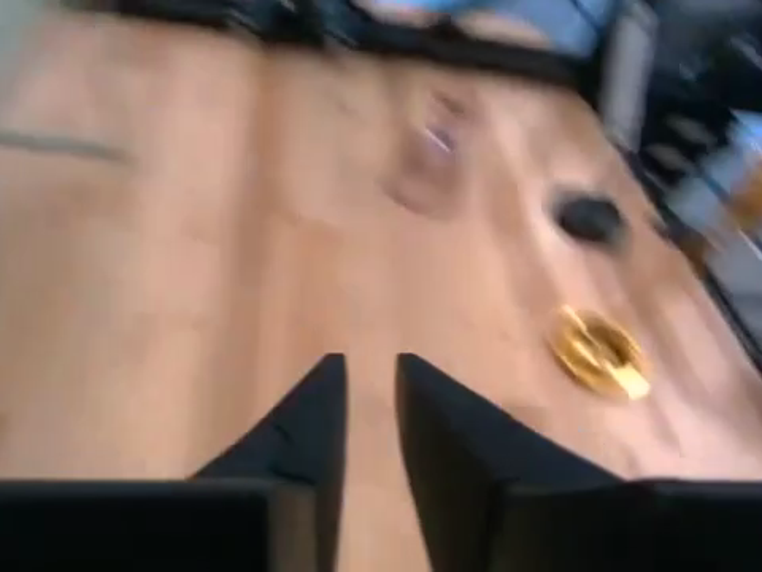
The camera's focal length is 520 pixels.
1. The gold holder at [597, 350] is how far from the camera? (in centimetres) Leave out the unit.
36.1
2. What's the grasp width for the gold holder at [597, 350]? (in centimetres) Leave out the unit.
7.6
